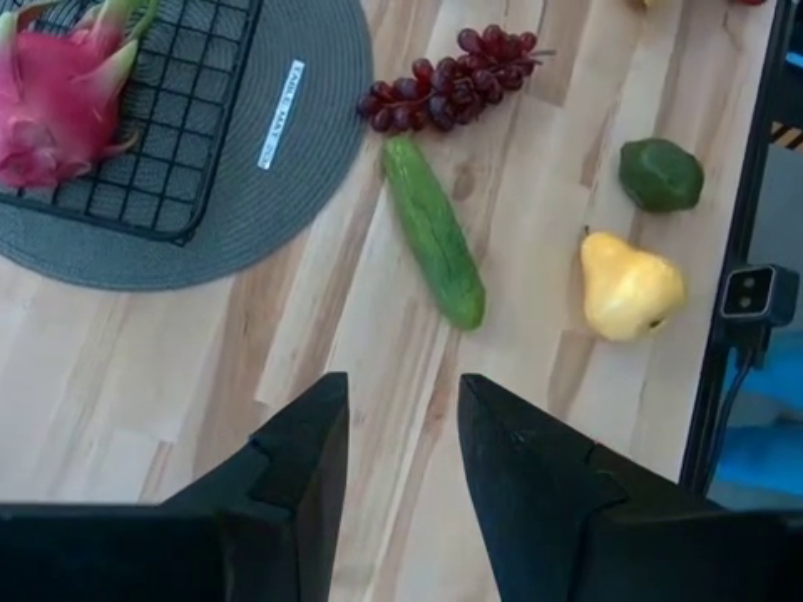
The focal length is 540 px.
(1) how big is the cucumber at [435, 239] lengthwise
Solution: roughly 16.3 cm
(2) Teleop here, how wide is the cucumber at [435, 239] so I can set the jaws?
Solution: roughly 4.1 cm
